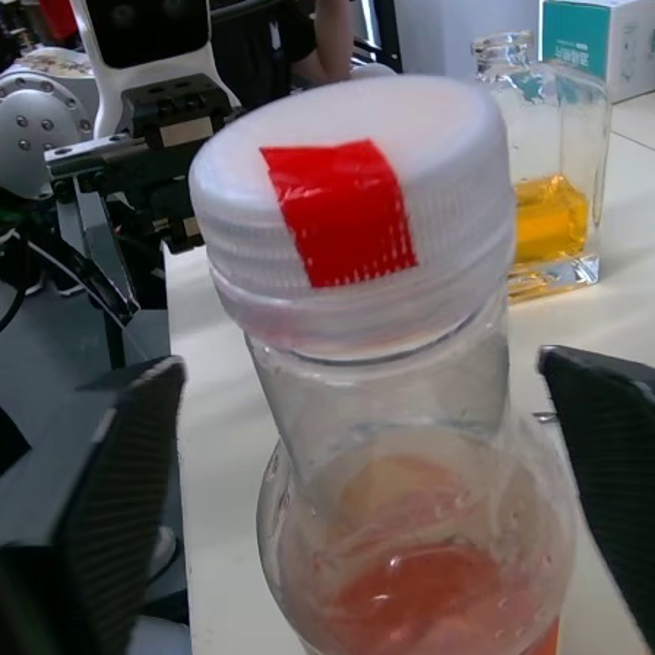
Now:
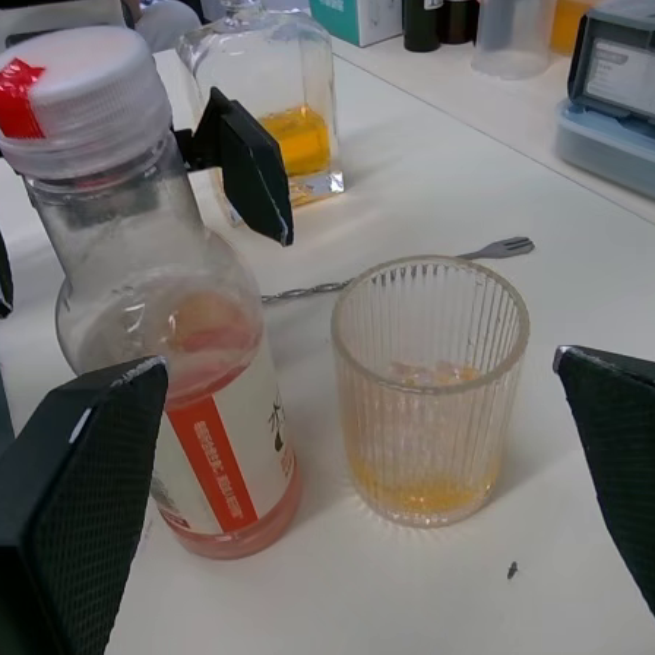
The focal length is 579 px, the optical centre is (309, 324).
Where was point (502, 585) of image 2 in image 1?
out of view
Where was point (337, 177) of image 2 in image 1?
[588, 264]
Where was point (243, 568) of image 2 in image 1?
out of view
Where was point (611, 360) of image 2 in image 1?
on the gripper
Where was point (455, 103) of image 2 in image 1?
out of view
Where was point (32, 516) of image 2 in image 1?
on the gripper
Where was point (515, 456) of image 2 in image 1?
out of view
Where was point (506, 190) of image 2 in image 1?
out of view
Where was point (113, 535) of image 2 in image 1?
on the gripper
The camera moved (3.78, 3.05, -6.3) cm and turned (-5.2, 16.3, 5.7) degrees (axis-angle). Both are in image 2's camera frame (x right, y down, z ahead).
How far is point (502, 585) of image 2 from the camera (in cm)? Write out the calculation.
In image 1: out of view, so can't triangulate
Depth by eye ≈ 22.7 cm
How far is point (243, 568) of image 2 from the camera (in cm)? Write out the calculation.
In image 1: out of view, so can't triangulate
Depth by eye ≈ 24.3 cm
